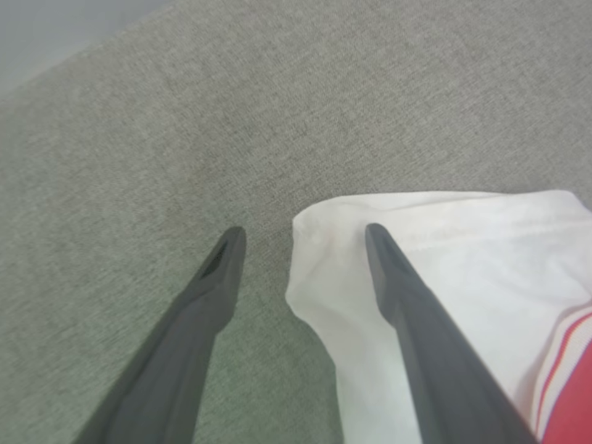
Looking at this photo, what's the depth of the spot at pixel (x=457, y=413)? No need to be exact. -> Roughly 5 centimetres from the viewpoint.
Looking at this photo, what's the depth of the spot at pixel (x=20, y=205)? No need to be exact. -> Roughly 11 centimetres from the viewpoint.
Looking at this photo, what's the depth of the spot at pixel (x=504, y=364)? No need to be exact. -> Roughly 11 centimetres from the viewpoint.
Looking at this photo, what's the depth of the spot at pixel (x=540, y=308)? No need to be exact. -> Roughly 11 centimetres from the viewpoint.
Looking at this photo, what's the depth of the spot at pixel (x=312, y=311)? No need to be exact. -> Roughly 11 centimetres from the viewpoint.
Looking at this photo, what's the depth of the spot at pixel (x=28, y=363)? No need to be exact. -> Roughly 11 centimetres from the viewpoint.
